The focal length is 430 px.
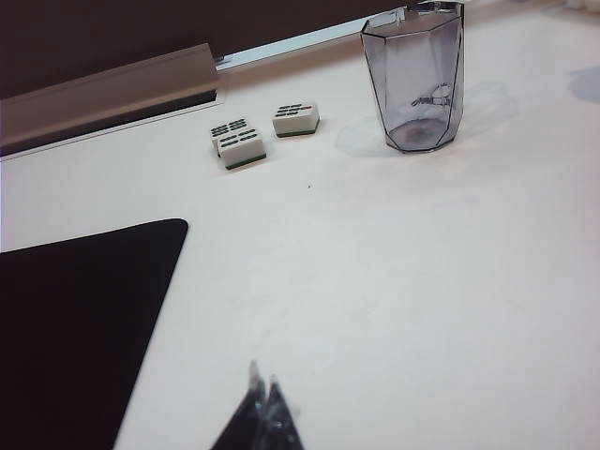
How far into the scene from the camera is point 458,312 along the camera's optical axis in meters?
0.237

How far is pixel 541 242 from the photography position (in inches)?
10.37

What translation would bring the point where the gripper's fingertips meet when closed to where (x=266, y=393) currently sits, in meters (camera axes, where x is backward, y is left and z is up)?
(0.008, -0.001, 0.002)

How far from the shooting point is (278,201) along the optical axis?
14.42 inches

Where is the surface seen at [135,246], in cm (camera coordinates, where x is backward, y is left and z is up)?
(-35.9, 14.2, -1.9)

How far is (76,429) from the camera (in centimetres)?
23.1

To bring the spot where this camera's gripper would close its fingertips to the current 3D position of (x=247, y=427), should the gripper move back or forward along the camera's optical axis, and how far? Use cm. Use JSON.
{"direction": "back", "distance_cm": 1.7}

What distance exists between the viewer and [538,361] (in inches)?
8.10

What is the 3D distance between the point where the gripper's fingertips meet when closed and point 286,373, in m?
0.143

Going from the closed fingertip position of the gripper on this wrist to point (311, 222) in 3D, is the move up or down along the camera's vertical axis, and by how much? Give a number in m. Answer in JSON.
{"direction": "up", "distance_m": 0.038}

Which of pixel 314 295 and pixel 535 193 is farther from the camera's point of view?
pixel 535 193

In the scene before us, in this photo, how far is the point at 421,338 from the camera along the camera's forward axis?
0.230 meters

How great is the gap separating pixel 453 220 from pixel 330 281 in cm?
9.7

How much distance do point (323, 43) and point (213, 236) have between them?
18.78 inches

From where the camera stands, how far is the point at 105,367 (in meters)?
0.261

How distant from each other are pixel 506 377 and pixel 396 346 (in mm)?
54

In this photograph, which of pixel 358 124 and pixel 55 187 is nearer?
pixel 358 124

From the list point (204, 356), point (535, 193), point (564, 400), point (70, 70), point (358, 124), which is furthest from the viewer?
point (70, 70)

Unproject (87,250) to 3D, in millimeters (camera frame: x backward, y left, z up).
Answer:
(-370, 188, -23)

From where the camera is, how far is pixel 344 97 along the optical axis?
0.511m

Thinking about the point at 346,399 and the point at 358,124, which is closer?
the point at 346,399

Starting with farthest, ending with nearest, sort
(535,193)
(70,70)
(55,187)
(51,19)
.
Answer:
(70,70) > (51,19) > (55,187) > (535,193)

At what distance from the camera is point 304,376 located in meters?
0.228

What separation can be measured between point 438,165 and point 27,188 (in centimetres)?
46.7

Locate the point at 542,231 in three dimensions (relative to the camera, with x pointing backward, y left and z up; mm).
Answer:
(-271, -150, -5)

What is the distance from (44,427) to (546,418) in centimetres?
25.6

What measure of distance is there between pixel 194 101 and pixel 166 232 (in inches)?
12.49
